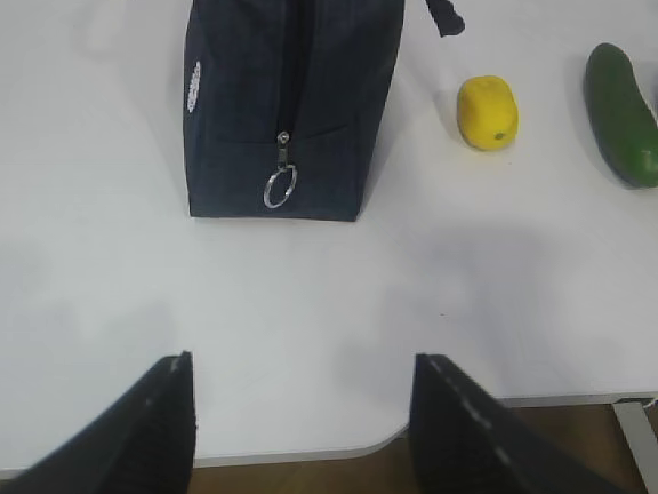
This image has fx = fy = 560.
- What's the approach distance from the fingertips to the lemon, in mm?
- approx. 380 mm
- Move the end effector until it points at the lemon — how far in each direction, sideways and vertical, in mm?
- right: 156 mm, then up: 16 mm
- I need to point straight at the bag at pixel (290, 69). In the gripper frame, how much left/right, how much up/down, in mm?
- left: 5 mm, then up: 53 mm
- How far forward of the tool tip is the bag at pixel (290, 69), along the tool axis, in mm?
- approx. 224 mm
